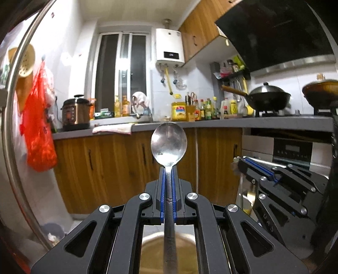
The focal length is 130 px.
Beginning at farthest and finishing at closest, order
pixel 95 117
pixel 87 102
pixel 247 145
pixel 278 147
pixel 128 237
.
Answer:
pixel 95 117
pixel 87 102
pixel 247 145
pixel 278 147
pixel 128 237

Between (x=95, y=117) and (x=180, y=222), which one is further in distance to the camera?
(x=95, y=117)

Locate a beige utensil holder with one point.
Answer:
(152, 254)

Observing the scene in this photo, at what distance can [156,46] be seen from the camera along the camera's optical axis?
128.7 centimetres

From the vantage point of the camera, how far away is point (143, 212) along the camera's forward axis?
2.69 inches

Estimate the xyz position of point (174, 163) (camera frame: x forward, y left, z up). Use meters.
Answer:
(0.131, -0.006, -0.024)

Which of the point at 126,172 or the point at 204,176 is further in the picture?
the point at 204,176

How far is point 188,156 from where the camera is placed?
1054mm

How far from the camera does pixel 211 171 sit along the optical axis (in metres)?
0.89

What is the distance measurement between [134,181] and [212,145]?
2.062 ft

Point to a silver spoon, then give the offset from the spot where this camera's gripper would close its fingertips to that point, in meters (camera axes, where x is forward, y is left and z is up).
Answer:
[168,144], offset (0.009, 0.000, 0.030)

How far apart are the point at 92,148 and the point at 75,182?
32.4 centimetres

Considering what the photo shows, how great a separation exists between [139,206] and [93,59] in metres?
1.91

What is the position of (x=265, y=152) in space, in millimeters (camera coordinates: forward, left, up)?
(466, -427, -59)

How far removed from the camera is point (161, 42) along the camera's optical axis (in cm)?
126.4

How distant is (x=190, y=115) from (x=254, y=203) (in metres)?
1.38

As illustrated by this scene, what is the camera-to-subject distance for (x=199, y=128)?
995 millimetres

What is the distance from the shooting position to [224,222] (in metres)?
0.06

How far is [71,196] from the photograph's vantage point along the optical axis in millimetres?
756
